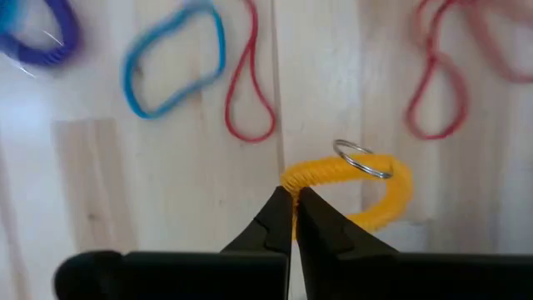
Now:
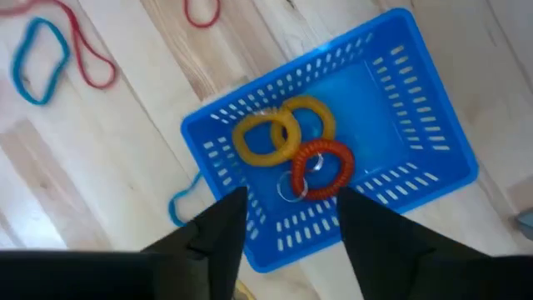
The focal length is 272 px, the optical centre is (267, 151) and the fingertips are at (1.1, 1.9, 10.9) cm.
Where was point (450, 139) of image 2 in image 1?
out of view
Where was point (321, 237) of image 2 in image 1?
out of view
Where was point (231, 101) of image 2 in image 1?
out of view
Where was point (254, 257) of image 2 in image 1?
out of view
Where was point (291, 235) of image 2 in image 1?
out of view
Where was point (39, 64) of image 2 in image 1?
[171, 63]
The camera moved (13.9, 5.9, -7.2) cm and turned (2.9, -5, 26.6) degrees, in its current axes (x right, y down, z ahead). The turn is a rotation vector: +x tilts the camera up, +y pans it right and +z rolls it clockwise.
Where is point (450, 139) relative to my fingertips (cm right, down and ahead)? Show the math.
In image 1: out of view, so can't triangulate
Estimated depth ≈ 16.6 cm
Right of the camera = (x − centre x) × depth ÷ focal length = (450 − 267) × 16.6 ÷ 272 = 11.2 cm
Down from the camera = (y − centre y) × depth ÷ focal length = (139 − 151) × 16.6 ÷ 272 = -0.7 cm
Offset = (right, down, depth) − fingertips = (11.2, -0.7, 16.6) − (1.1, 1.9, 10.9) = (10.1, -2.6, 5.7) cm
If I closed now, would that point be between the fingertips? no
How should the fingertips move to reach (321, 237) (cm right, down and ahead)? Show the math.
In image 1: out of view, so can't triangulate
Estimated depth ≈ 17.9 cm
Right of the camera = (x − centre x) × depth ÷ focal length = (321 − 267) × 17.9 ÷ 272 = 3.6 cm
Down from the camera = (y − centre y) × depth ÷ focal length = (237 − 151) × 17.9 ÷ 272 = 5.7 cm
Offset = (right, down, depth) − fingertips = (3.6, 5.7, 17.9) − (1.1, 1.9, 10.9) = (2.5, 3.8, 7.0) cm
If I closed now, would that point be between the fingertips? no
